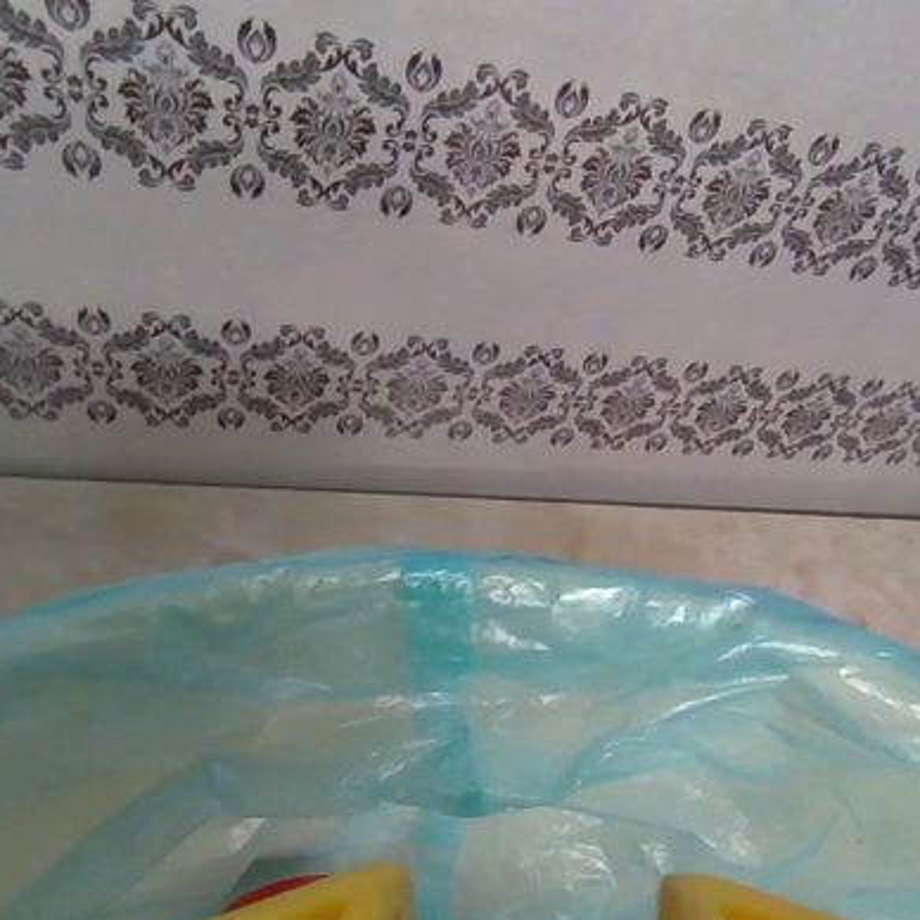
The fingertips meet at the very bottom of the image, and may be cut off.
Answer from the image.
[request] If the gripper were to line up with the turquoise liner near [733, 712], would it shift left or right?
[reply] right
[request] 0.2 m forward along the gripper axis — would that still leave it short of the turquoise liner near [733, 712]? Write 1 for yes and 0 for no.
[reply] 0
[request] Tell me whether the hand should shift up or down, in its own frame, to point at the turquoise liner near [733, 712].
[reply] down
